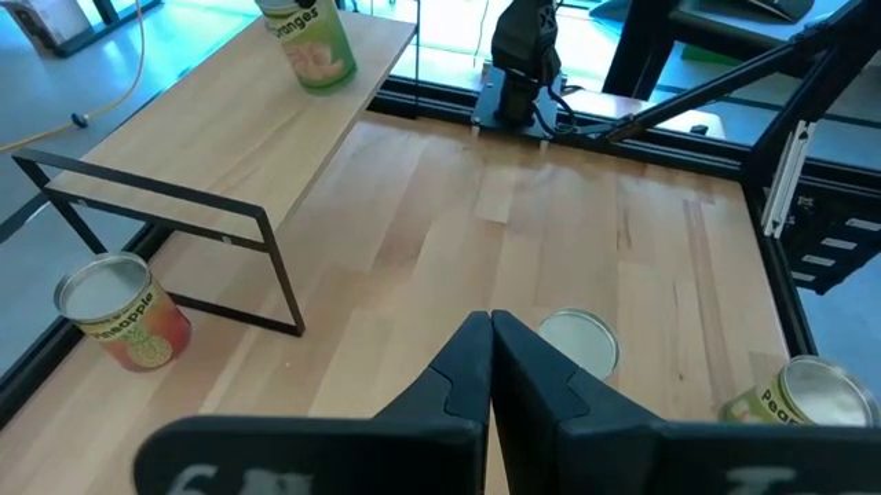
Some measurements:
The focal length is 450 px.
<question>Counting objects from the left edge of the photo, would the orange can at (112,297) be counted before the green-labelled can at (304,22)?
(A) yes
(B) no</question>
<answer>A</answer>
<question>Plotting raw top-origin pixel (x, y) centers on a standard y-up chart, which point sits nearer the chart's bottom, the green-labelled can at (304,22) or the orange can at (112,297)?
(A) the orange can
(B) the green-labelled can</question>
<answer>B</answer>
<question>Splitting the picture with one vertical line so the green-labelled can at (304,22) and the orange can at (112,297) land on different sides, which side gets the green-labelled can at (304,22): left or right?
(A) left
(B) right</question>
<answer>B</answer>
